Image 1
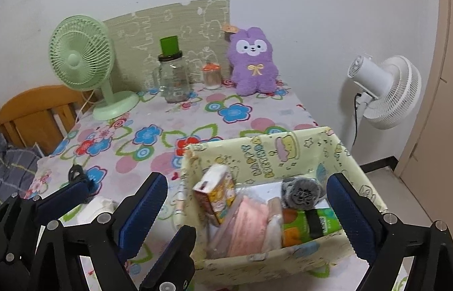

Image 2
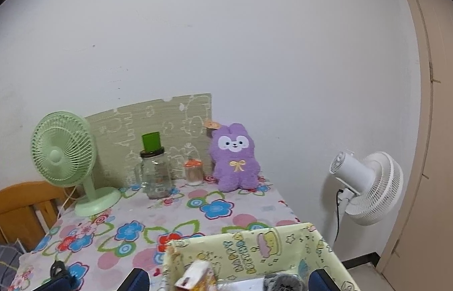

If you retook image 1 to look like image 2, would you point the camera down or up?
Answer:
Up
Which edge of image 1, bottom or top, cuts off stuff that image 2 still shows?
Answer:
Top
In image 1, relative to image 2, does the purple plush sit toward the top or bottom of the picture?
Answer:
Top
